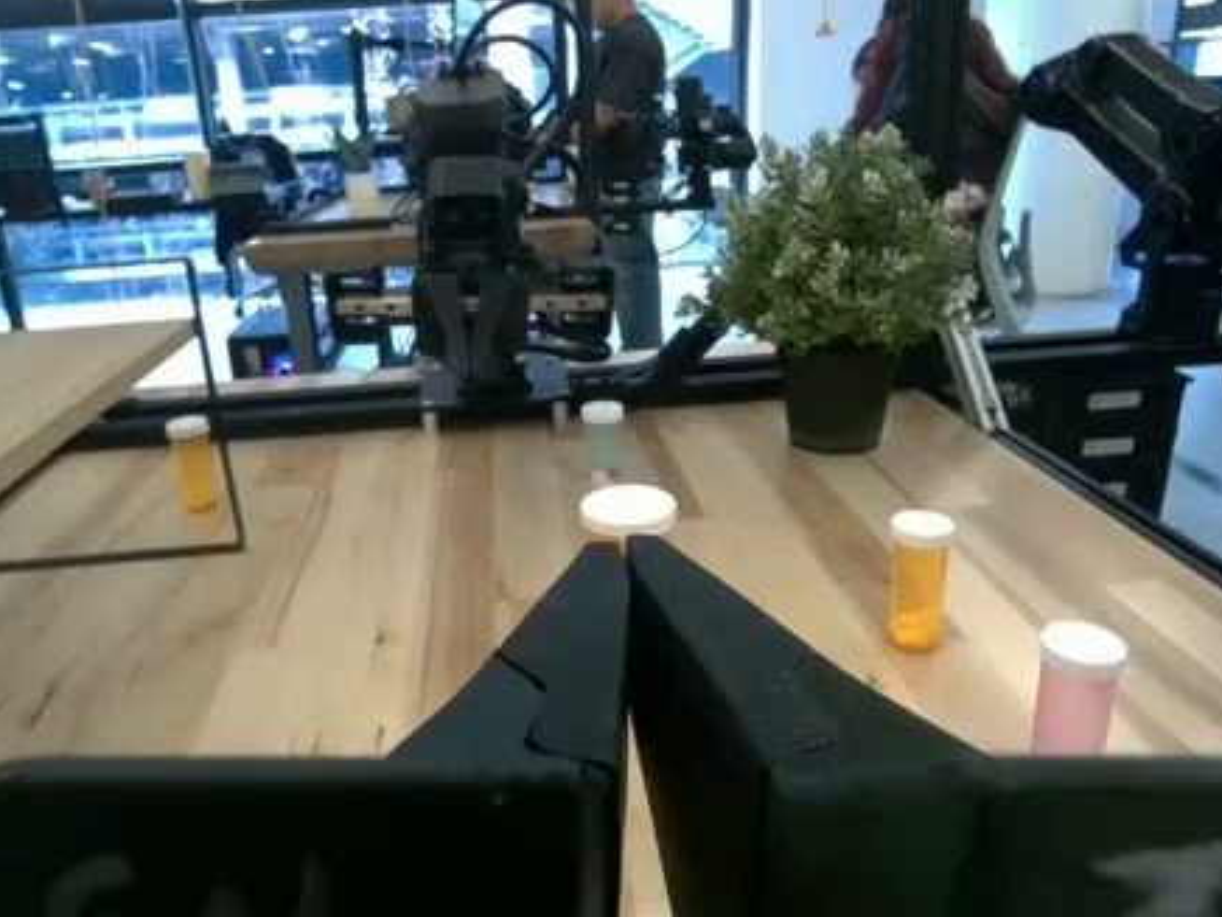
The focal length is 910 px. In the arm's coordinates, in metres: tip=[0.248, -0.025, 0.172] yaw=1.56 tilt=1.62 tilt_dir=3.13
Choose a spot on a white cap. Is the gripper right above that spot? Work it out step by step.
White cap: at (1080, 649)
Where the gripper would land: below the picture
Gap right in the picture ≈ 0.172 m
Gap up in the picture ≈ 0.174 m
Picture right, in the arm's axes = (cos(yaw), sin(yaw)) = (cos(1.56), sin(1.56)) = (0.011, 1.000)
Picture up, in the arm's axes = (-sin(yaw), cos(yaw)) = (-1.000, 0.011)
Move = gap right × picture right + gap up × picture up = 0.172 × (0.011, 1.000) + 0.174 × (-1.000, 0.011) = (-0.172, 0.174) m
Target = tip + move = (0.248, -0.025) + (-0.172, 0.174) = (0.076, 0.149) m
Distance to move = √((-0.172)² + 0.174²) = 0.245 m
Lined up (within 0.02 m)? 0.245 ≥ 0.02, so no
